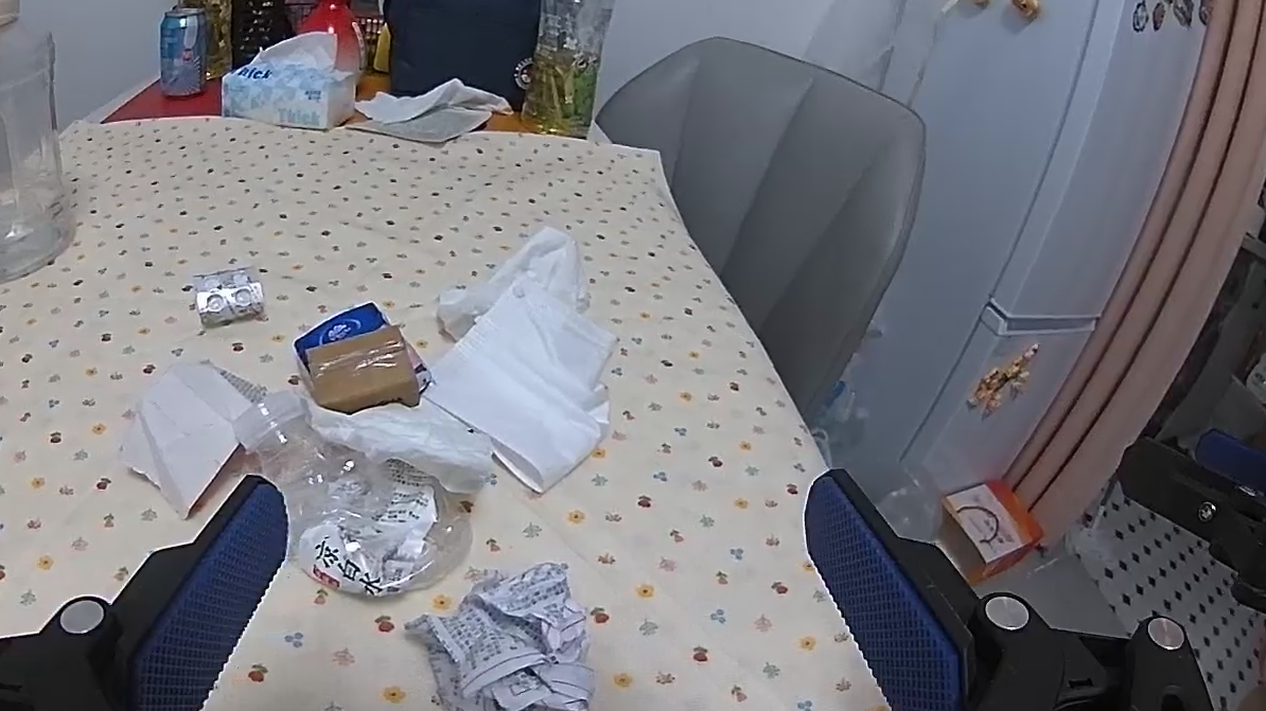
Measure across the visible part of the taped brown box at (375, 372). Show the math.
Actual span ≈ 4.9 cm
Edges: (309, 392), (412, 361)
Apparent span = √((412 - 309)² + (392 - 361)²) = 108 px
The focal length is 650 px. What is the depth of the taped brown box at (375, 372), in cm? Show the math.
Depth = focal length · actual span / apparent span = 650 · 4.9 / 108 = 29.5 cm
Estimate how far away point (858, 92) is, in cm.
76.2
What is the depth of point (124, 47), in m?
0.967
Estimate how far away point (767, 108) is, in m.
0.839
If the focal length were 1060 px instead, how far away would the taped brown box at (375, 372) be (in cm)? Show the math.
Depth = focal length · actual span / apparent span = 1060 · 4.9 / 108 = 48.1 cm
